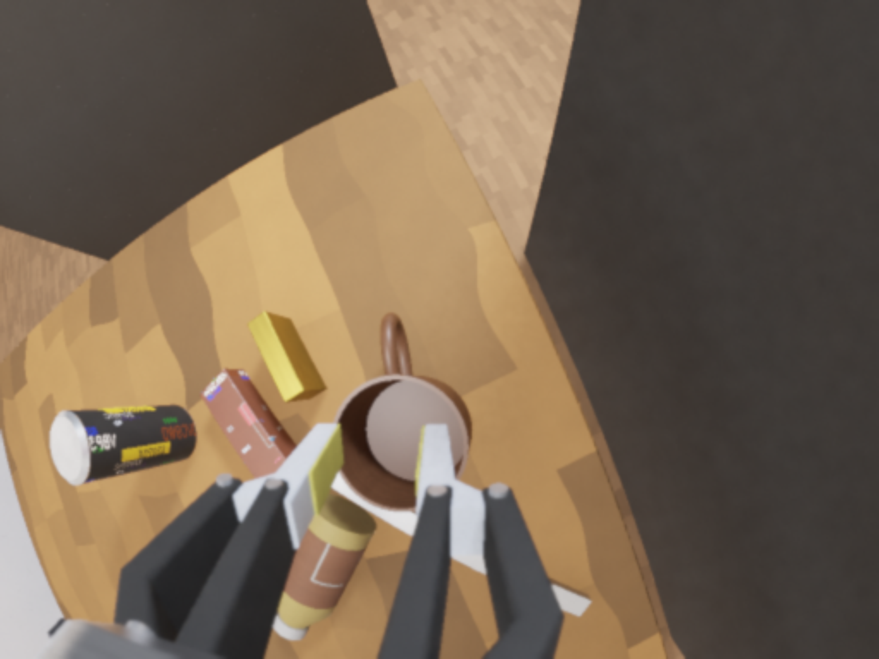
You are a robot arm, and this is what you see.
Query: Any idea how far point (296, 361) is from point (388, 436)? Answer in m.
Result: 0.088 metres
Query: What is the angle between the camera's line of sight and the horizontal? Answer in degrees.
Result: 81°
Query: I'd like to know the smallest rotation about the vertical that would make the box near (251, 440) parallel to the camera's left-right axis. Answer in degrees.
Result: 50°
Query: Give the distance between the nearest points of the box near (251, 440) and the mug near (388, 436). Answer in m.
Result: 0.049 metres
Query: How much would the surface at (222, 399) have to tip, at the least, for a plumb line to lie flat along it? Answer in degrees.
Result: 90°
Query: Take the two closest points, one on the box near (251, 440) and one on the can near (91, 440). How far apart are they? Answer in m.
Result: 0.039 metres
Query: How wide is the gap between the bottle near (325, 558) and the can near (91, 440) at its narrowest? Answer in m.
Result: 0.126 metres
